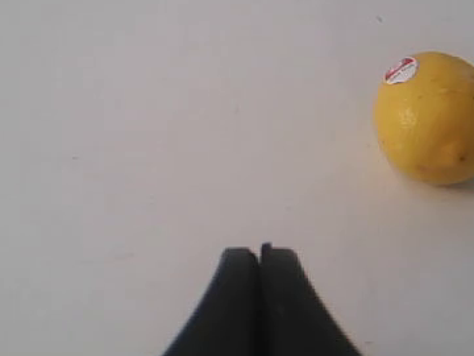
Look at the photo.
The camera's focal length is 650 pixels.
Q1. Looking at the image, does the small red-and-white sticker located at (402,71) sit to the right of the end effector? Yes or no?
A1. yes

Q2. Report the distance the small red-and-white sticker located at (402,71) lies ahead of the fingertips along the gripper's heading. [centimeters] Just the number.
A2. 17.5

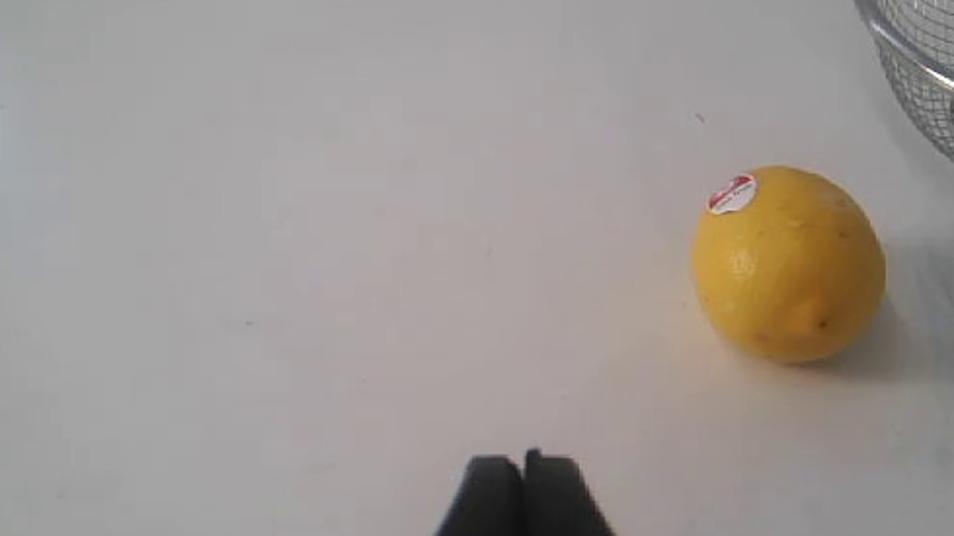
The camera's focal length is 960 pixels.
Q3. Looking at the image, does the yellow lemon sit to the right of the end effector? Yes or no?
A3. yes

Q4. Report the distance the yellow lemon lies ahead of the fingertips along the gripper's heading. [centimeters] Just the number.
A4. 14.9

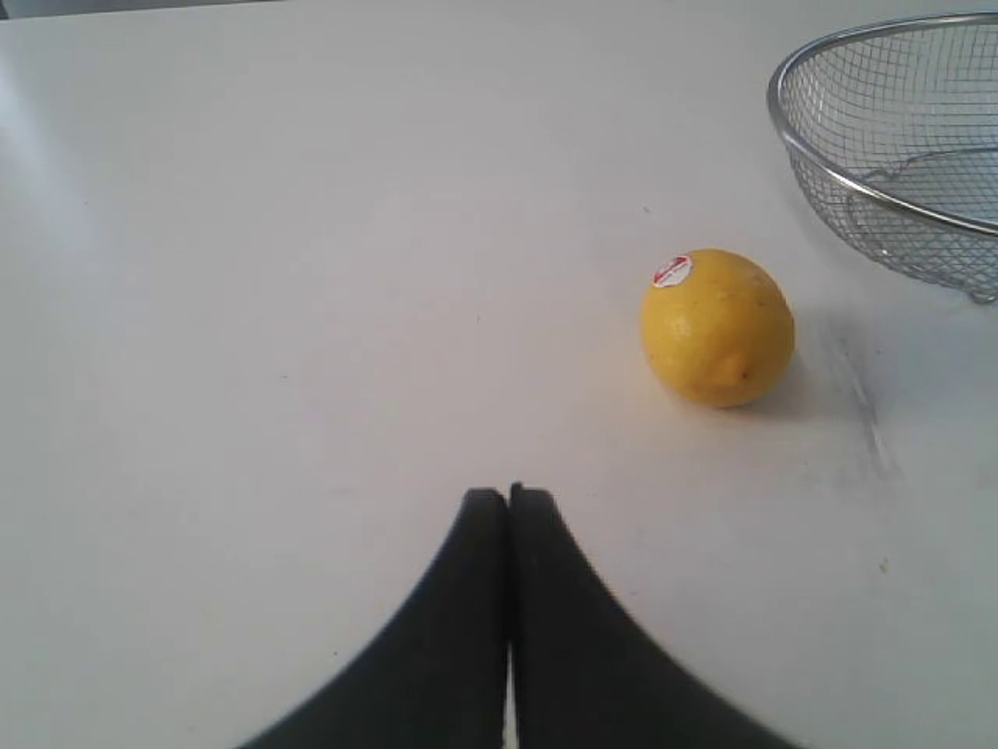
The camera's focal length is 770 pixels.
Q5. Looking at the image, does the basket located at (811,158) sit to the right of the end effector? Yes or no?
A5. yes

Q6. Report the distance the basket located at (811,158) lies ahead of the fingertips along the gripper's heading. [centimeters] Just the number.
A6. 21.9

